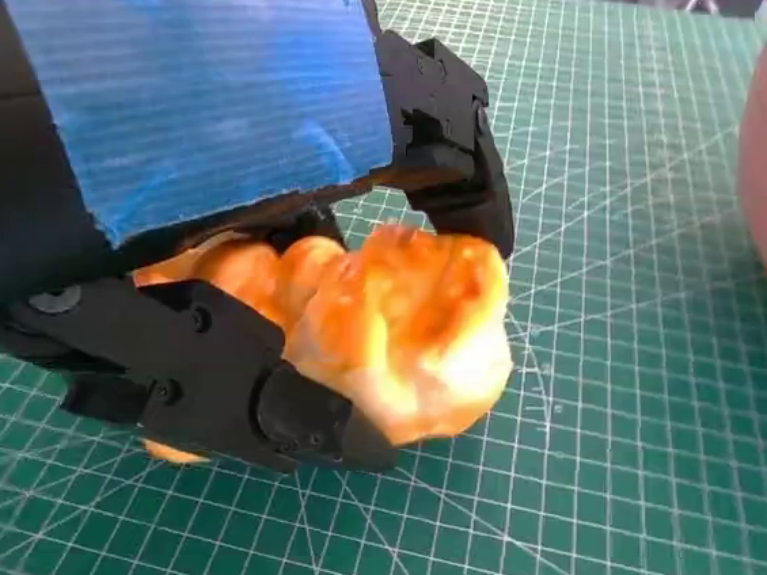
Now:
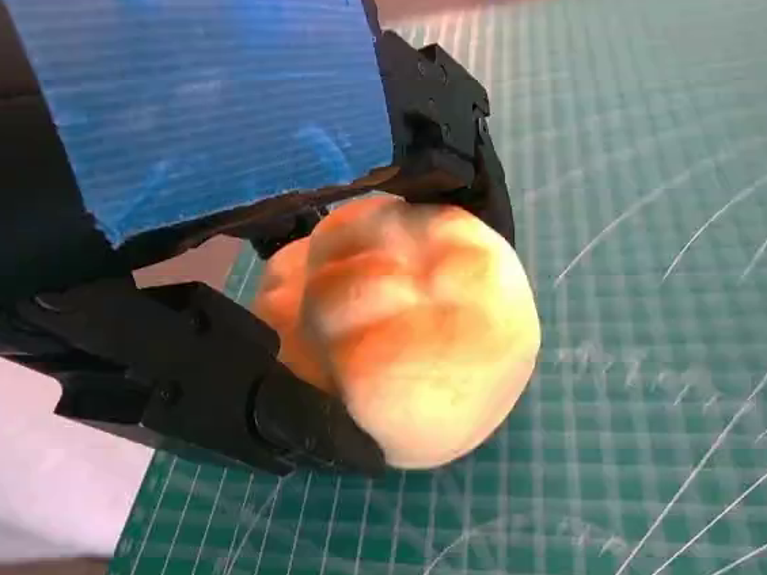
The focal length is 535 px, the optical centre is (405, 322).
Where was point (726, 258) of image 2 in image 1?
[538, 178]
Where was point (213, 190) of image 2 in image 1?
on the gripper
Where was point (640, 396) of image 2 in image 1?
hidden
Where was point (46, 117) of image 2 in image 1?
on the gripper
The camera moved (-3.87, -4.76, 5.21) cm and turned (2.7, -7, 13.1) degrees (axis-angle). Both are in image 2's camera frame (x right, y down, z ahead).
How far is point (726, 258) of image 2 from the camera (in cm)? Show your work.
In image 1: (538, 178)
Lens distortion: small
Corrected for the turn = (538, 178) rotated by (-2.7, 7, -13.1) degrees = (572, 166)
Shift in x = 572 - 726 = -154 px
Pixels from centre = 572 - 405 = 167 px
Depth = (focal length * move right - pixels from centre * move ahead) / shift = (535 * (-3.87) - 167 * 5.21) / (-154) = (-2070.45 - 870.07) / (-154) = -2940.52 / (-154) = 19.1 cm
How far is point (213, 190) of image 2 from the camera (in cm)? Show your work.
In image 1: it moves with the camera, so can't triangulate
Depth ~ 6.0 cm
